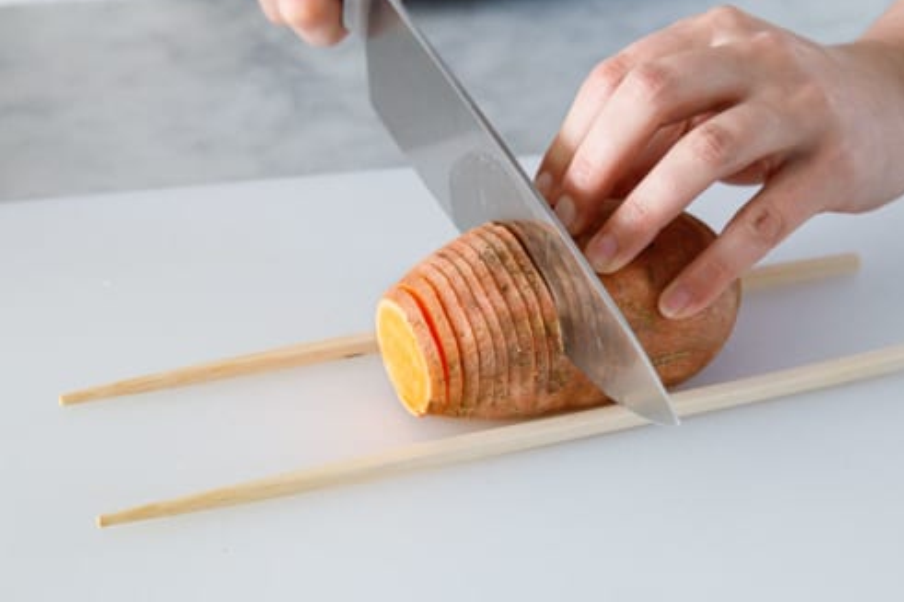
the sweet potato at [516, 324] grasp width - 51mm
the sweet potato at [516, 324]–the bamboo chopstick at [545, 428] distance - 29mm
